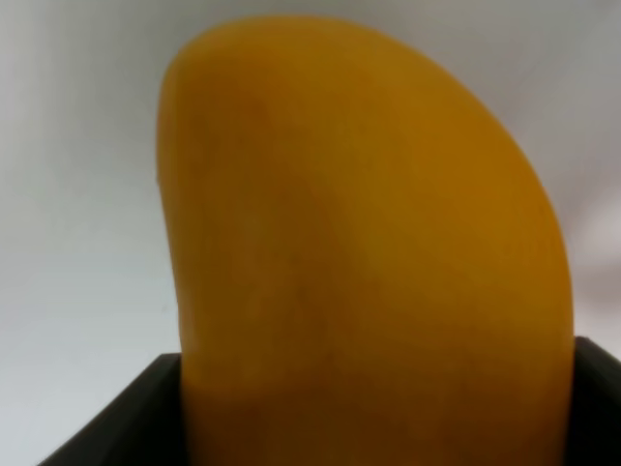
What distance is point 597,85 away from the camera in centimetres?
16.1

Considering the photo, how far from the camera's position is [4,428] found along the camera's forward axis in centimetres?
20.9

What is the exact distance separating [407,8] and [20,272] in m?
0.126

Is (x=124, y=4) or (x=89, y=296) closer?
(x=124, y=4)

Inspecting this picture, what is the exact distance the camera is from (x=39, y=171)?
0.539ft

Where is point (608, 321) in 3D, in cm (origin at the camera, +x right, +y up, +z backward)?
(9.3, -2.8, -19.9)

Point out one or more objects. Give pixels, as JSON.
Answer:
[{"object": "mango", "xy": [362, 246]}]

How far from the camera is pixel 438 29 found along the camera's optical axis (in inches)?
5.96

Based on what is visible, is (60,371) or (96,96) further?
(60,371)

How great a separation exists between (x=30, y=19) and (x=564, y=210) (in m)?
0.145

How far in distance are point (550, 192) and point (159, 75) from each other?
108 millimetres

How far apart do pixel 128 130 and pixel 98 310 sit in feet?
0.191

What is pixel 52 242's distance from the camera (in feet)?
0.574

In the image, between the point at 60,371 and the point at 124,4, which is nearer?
the point at 124,4

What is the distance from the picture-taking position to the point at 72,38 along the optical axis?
148mm

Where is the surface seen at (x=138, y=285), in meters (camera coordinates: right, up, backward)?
(-0.050, -0.015, -0.184)

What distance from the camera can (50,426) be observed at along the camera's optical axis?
0.210m

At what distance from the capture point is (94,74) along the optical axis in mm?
153
